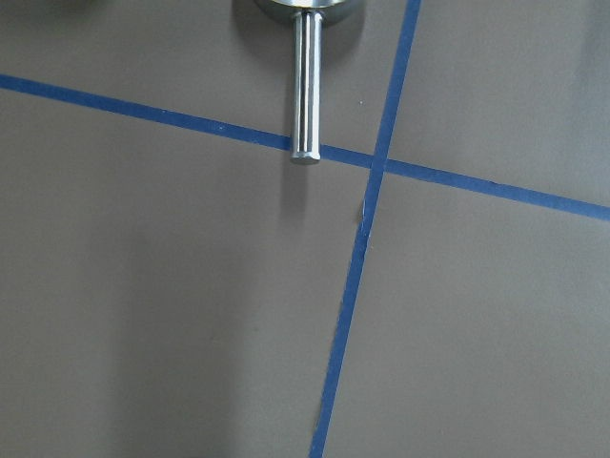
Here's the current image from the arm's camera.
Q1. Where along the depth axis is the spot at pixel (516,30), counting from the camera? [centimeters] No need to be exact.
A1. 33 cm

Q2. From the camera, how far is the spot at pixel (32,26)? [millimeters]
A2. 314 mm

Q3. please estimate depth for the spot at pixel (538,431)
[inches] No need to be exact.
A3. 13 in

